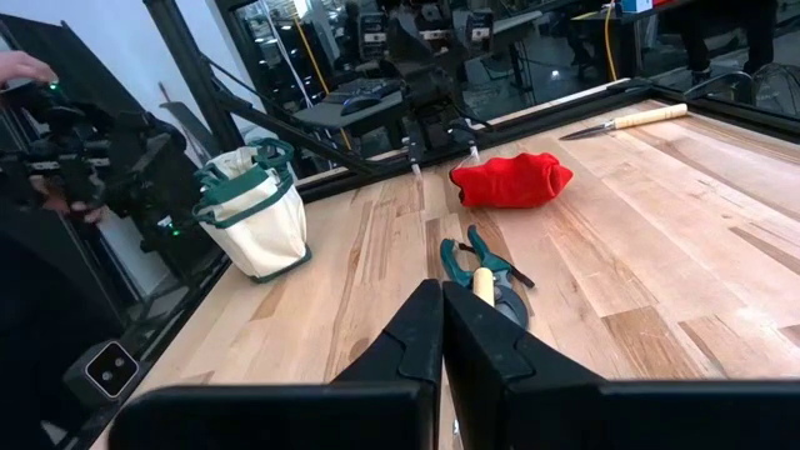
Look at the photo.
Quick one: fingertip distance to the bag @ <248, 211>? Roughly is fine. About 43 cm.
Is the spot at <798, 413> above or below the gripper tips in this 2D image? Below.
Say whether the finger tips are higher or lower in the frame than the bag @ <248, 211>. Lower.
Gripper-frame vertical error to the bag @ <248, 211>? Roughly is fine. 10 cm down.
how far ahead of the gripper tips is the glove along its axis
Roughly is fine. About 36 cm.
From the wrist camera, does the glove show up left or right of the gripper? Right.
